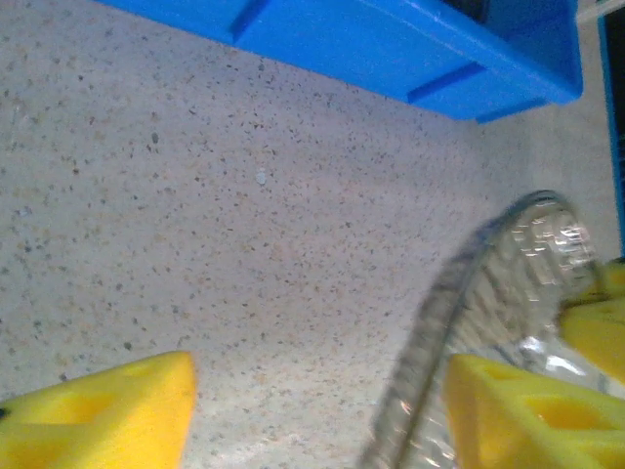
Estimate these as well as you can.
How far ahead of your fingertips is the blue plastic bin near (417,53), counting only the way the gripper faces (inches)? 7.5 in
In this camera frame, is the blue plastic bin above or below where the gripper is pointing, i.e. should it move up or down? Up
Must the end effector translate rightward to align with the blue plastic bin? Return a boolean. True
